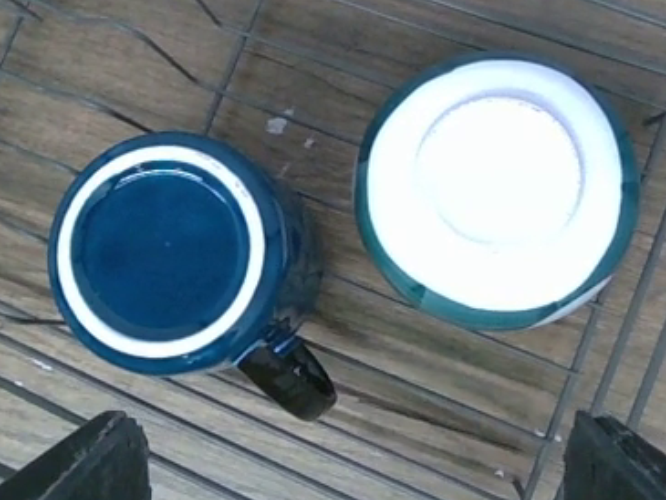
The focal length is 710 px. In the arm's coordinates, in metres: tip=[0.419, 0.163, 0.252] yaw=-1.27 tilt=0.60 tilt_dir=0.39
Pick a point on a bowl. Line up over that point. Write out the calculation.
Bowl: at (499, 185)
Spot straight below the gripper: (387, 353)
Gap right in the picture ~ 0.040 m
Gap up in the picture ~ 0.063 m
Picture right, in the arm's axes = (cos(yaw), sin(yaw)) = (cos(-1.27), sin(-1.27)) = (0.296, -0.955)
Picture up, in the arm's axes = (-sin(yaw), cos(yaw)) = (0.955, 0.296)
Move = gap right * picture right + gap up * picture up = 0.040 * (0.296, -0.955) + 0.063 * (0.955, 0.296) = (0.072, -0.020) m
Goal = tip + move = (0.419, 0.163) + (0.072, -0.020) = (0.491, 0.143) m
Distance to move = sqrt(0.072**2 + (-0.020)**2) = 0.075 m
Lined up before the move (within 0.02 m)? 0.075 >= 0.02, so no
